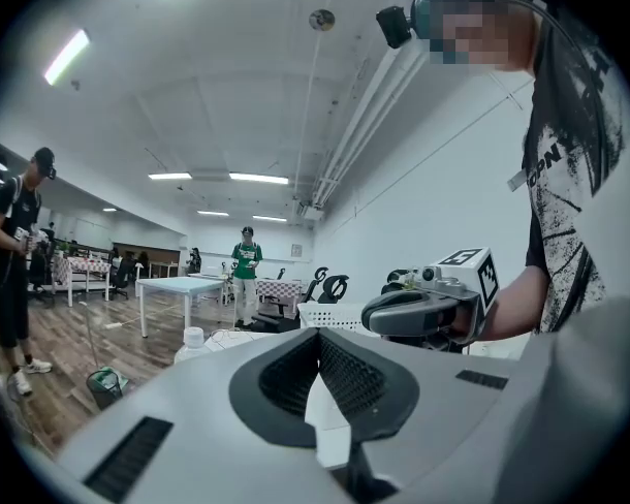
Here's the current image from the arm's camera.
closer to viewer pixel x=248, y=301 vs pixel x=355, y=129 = pixel x=355, y=129
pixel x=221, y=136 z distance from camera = 2.58 metres
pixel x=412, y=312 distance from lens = 0.14 metres
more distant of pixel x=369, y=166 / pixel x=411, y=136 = pixel x=369, y=166
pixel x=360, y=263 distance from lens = 2.45 metres
